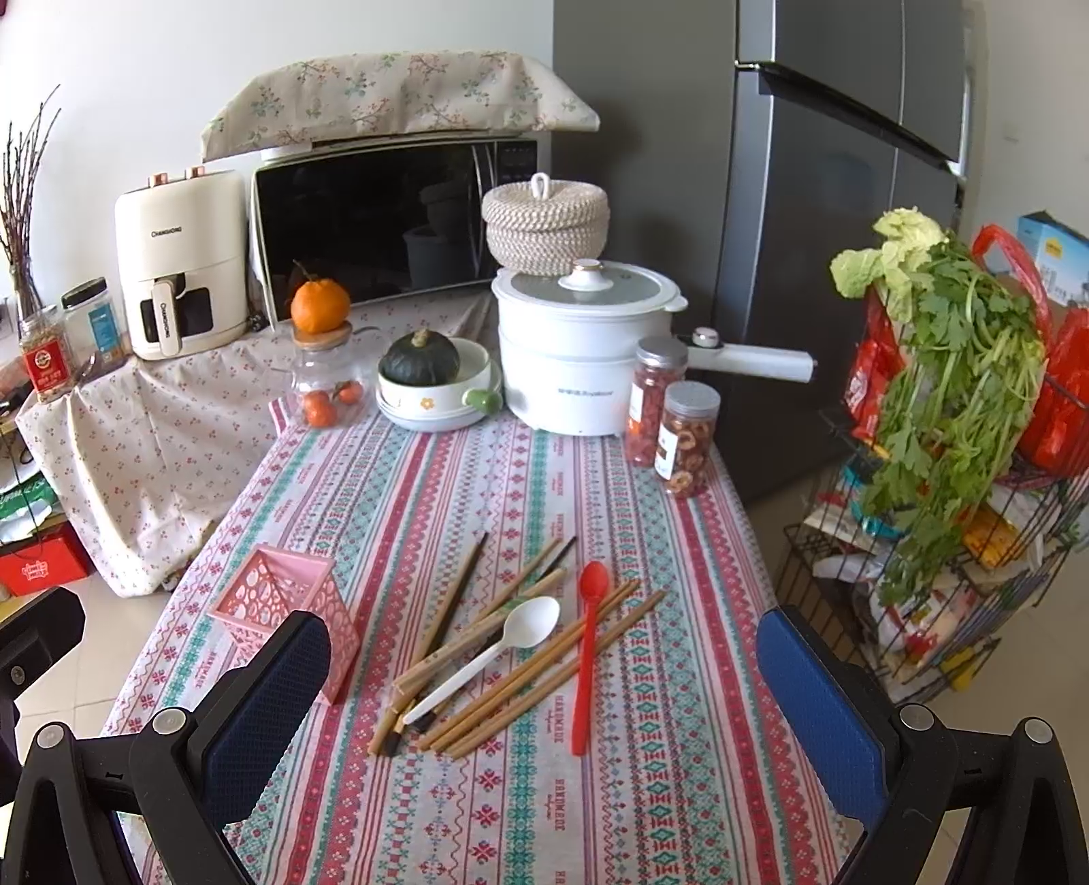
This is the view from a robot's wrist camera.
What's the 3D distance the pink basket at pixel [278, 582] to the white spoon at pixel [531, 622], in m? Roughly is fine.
Close to 0.22 m.

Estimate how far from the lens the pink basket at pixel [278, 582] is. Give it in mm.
The pink basket at pixel [278, 582] sits about 360 mm away.

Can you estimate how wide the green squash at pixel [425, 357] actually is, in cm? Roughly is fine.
It measures about 10 cm.

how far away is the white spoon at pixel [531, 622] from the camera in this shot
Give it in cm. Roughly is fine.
Around 41 cm.

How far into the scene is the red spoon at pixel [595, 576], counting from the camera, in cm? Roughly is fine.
It's 45 cm away.

